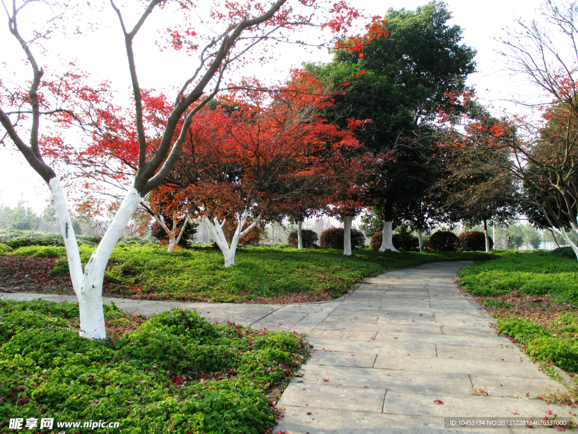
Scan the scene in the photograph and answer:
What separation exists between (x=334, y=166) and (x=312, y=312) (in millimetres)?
6894

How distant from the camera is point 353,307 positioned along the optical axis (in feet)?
23.7

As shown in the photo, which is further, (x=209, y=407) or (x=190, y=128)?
(x=190, y=128)

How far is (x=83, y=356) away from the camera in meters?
3.35

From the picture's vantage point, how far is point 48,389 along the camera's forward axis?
8.56 ft

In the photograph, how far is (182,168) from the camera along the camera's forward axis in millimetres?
9156

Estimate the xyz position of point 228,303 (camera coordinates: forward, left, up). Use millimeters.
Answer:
(7688, 1305, -1881)

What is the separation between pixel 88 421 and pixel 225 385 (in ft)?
3.70

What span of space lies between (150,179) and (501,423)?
436cm

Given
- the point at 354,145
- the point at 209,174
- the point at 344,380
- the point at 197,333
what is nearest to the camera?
the point at 344,380

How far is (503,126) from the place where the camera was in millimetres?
8039

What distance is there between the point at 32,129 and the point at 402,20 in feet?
57.9

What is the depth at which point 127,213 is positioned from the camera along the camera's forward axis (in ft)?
14.0

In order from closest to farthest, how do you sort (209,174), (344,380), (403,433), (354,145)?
(403,433) < (344,380) < (209,174) < (354,145)

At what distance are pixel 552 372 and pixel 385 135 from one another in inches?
520

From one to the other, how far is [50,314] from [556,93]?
903cm

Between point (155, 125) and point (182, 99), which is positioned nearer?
point (182, 99)

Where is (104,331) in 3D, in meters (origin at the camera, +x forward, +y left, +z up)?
(4.14, 2.16, -1.34)

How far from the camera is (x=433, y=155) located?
41.2 ft

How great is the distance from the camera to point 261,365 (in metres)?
3.75

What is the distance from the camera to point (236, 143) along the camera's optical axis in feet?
32.2

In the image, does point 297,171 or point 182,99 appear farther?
point 297,171

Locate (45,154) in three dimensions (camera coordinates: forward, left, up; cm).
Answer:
(916, 630, 161)
